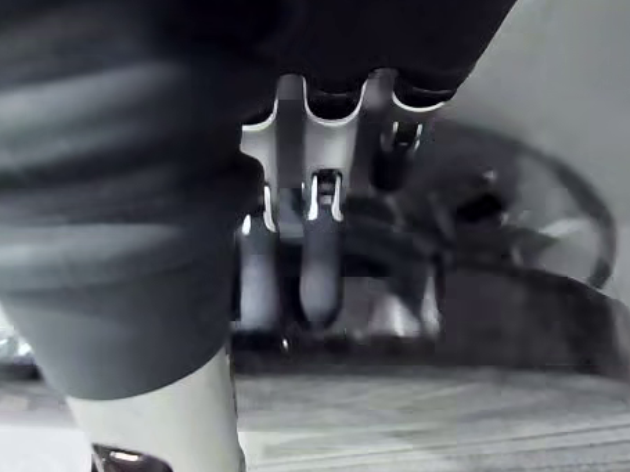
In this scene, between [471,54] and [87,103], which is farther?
[471,54]

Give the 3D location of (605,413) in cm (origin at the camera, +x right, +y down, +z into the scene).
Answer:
(31.8, 19.7, 48.6)

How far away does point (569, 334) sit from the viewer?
0.553 feet

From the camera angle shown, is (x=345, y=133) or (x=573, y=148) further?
(x=573, y=148)

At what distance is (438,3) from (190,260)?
0.188 feet

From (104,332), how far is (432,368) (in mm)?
116

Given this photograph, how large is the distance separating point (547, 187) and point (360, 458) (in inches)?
24.57

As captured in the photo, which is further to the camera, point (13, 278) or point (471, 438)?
point (471, 438)

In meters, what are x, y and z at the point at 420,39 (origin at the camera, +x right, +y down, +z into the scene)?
(0.019, -0.036, 0.083)

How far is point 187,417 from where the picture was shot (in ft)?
0.193

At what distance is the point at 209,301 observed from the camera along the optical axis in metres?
0.058

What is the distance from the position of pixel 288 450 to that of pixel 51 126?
2.825 ft

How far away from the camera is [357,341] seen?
0.137 m

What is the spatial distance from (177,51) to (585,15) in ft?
0.406

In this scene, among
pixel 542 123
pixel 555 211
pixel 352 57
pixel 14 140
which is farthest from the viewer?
pixel 555 211

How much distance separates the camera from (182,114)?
0.047m

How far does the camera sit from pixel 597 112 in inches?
6.09

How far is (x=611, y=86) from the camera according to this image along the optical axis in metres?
0.145

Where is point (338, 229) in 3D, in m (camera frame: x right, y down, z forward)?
(0.007, -0.002, 0.135)

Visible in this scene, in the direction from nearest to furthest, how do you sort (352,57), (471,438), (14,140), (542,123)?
1. (14,140)
2. (352,57)
3. (542,123)
4. (471,438)

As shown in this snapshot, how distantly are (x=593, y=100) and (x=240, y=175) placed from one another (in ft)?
0.457

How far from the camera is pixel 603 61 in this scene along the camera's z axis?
0.452ft

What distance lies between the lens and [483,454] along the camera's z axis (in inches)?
21.80
